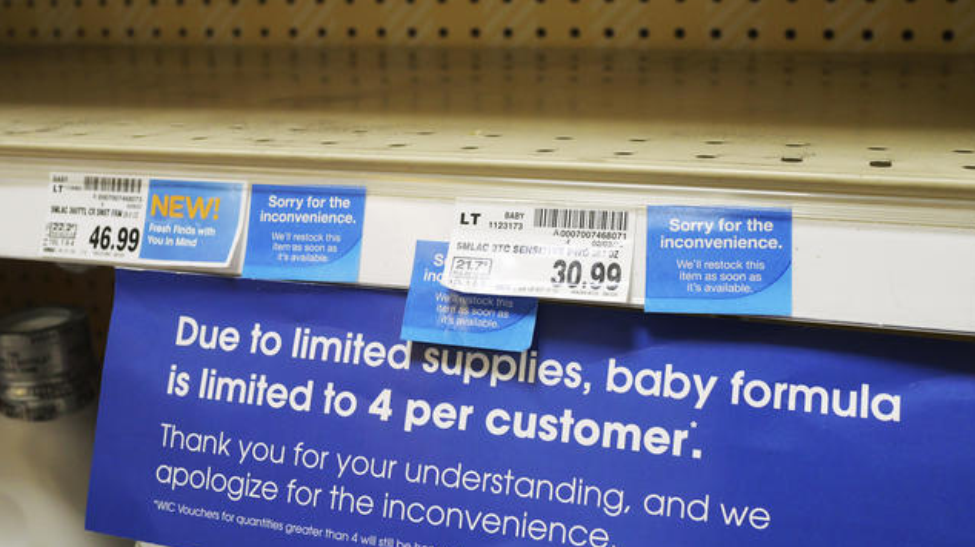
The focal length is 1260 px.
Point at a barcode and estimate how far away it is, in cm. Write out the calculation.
Pixel: (580, 218)
Edge pixels: (534, 217), (626, 220)
Size in the image = √((626 - 534)² + (220 - 217)²) = 92 px
True size ≈ 3.1 cm
Depth = focal length · true size / size in the image = 1260 · 3.1 / 92 = 42.5 cm
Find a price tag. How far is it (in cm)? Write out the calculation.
Pixel: (142, 220)
Edge pixels: (46, 217), (242, 222)
Size in the image = √((242 - 46)² + (222 - 217)²) = 196 px
True size ≈ 7.4 cm
Depth = focal length · true size / size in the image = 1260 · 7.4 / 196 = 47.6 cm
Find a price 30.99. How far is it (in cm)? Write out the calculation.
Pixel: (586, 278)
Edge pixels: (554, 272), (622, 277)
Size in the image = √((622 - 554)² + (277 - 272)²) = 68 px
True size ≈ 2.3 cm
Depth = focal length · true size / size in the image = 1260 · 2.3 / 68 = 42.6 cm
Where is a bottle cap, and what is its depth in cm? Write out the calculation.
Pixel: (42, 363)
Edge pixels: (39, 308), (45, 420)
Size in the image = √((45 - 39)² + (420 - 308)²) = 112 px
True size ≈ 5.3 cm
Depth = focal length · true size / size in the image = 1260 · 5.3 / 112 = 59.6 cm
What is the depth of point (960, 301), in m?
0.399
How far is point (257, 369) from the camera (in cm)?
48.4
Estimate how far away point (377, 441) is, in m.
0.468
